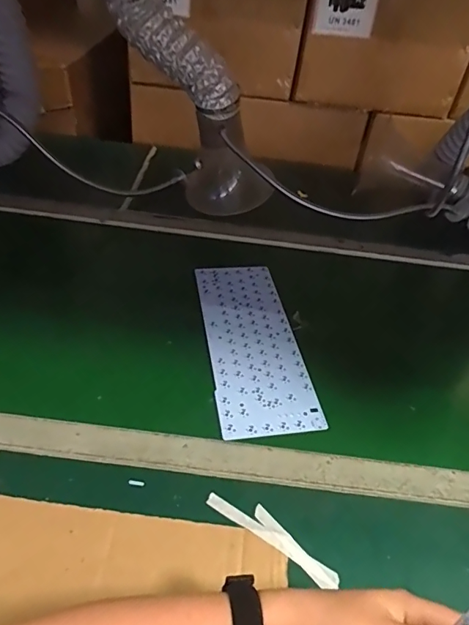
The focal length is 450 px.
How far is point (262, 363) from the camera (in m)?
0.61
